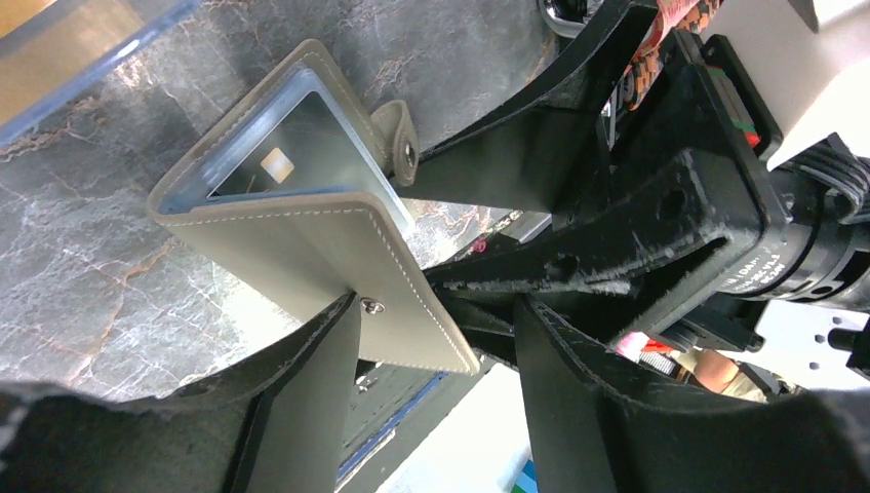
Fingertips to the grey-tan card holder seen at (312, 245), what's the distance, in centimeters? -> 4.8 centimeters.
